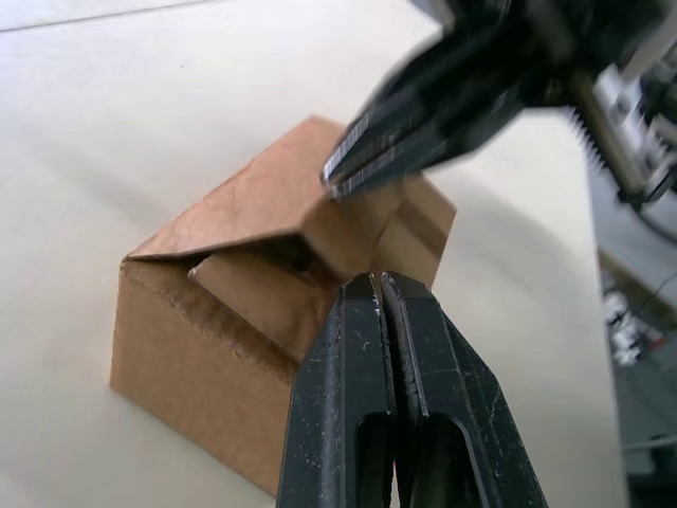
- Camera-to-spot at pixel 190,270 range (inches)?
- Approximately 3.8 inches.
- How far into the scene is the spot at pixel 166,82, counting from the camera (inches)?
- About 8.7 inches.
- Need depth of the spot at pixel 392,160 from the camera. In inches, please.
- About 4.3 inches from the camera.
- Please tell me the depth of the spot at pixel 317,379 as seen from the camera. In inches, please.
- Approximately 2.5 inches.
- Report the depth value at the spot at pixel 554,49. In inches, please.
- Roughly 4.5 inches from the viewpoint.
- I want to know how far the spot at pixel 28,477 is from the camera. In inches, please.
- It's about 3.9 inches away.
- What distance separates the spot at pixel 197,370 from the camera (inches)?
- Roughly 4.0 inches.
